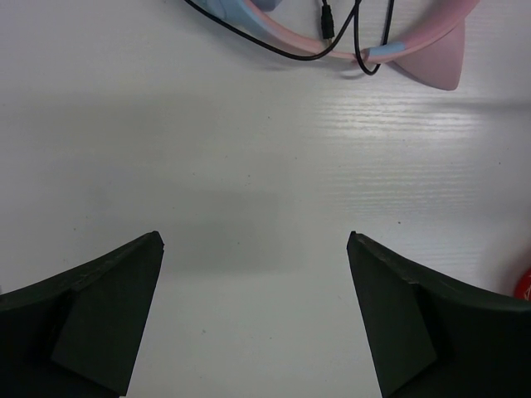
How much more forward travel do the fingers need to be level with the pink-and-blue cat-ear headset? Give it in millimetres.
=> 124 millimeters
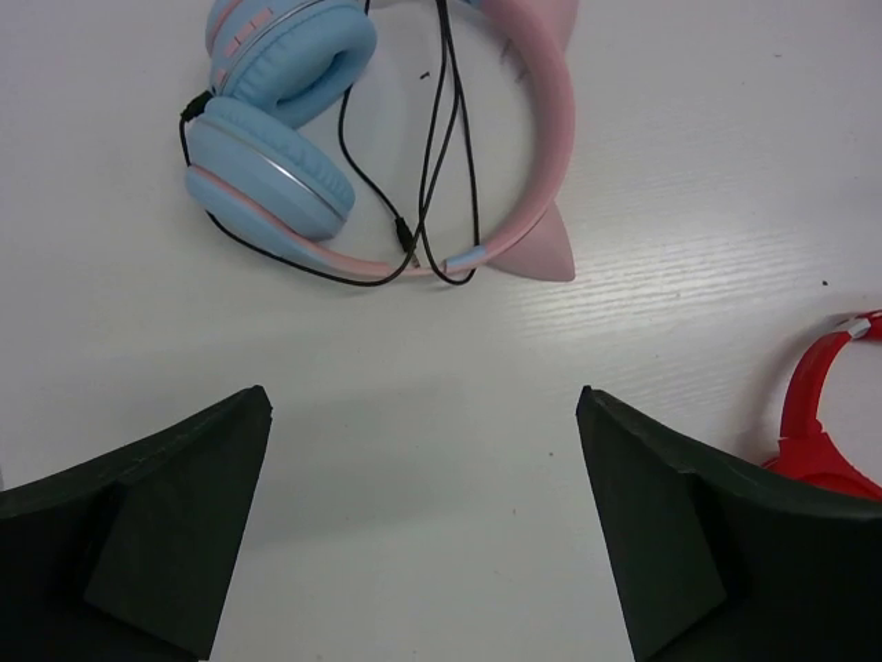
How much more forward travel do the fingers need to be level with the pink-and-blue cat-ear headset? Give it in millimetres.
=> 181 millimeters
